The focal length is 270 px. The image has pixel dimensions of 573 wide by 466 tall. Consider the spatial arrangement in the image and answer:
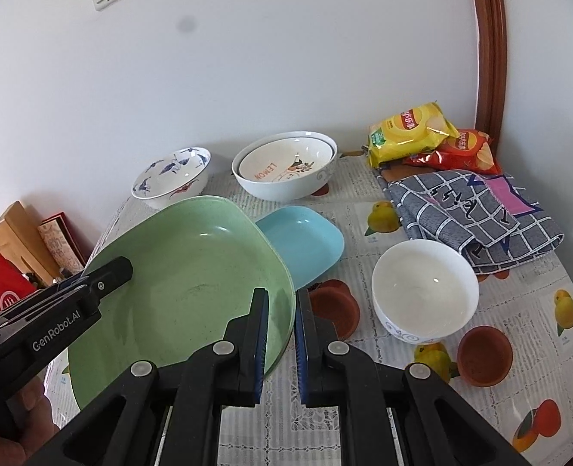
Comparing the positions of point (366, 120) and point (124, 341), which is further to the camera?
point (366, 120)

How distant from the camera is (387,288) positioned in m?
0.281

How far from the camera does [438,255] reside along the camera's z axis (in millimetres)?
275

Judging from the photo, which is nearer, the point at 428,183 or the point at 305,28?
the point at 428,183

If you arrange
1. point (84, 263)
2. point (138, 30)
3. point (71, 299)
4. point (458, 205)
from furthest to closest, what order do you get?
point (84, 263)
point (138, 30)
point (458, 205)
point (71, 299)

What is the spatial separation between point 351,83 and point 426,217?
347 millimetres

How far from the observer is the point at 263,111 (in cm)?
52.6

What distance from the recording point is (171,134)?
0.543m

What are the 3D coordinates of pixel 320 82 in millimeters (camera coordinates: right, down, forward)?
(72, -312, 487)

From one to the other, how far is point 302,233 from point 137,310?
0.280 m

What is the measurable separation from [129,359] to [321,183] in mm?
376

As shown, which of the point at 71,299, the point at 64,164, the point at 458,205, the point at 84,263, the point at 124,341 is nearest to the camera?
the point at 71,299

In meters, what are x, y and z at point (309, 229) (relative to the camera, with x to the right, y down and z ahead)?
(0.035, -0.006, 0.400)

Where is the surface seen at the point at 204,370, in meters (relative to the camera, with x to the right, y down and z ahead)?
(-0.022, 0.038, 0.064)

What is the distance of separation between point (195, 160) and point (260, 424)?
1.705 feet

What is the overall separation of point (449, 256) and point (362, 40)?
450mm

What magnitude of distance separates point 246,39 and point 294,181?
318 mm

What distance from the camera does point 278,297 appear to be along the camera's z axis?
0.128 m

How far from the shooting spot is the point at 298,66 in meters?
0.464

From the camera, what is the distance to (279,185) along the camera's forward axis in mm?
405

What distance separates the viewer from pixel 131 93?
1.525 feet

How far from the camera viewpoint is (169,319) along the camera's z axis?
14.9 cm

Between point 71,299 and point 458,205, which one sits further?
point 458,205
